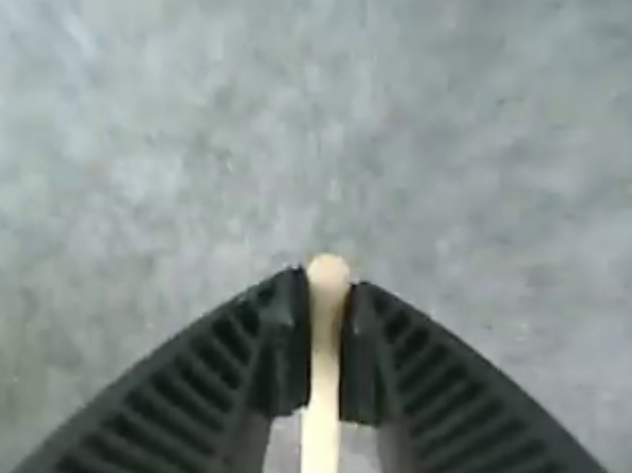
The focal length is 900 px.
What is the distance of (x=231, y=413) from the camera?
0.345 feet

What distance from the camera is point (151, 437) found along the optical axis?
100mm

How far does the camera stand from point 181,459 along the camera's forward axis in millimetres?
98

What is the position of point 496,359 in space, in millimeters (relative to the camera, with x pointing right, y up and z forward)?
(44, -30, 221)

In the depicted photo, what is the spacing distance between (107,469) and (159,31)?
161 millimetres

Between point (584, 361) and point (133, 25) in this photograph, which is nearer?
point (584, 361)

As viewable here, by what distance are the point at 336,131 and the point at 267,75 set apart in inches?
0.90

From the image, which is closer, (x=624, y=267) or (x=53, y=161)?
(x=624, y=267)

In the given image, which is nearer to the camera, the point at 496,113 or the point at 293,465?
the point at 496,113

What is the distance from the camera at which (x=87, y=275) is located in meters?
0.246

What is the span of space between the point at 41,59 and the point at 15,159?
0.028m

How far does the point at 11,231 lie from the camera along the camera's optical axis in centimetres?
25.0

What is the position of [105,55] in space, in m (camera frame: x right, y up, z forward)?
(-0.055, 0.048, 0.239)

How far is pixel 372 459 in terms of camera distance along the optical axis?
232mm

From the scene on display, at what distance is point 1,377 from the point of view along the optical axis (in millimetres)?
255

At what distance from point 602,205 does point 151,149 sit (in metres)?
0.115

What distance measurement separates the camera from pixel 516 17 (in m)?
0.212

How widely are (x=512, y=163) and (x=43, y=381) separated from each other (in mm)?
137

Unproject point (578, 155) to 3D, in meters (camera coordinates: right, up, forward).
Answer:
(0.063, 0.019, 0.210)

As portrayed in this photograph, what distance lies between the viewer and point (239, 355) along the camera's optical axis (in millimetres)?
118

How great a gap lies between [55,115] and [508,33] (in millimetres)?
120
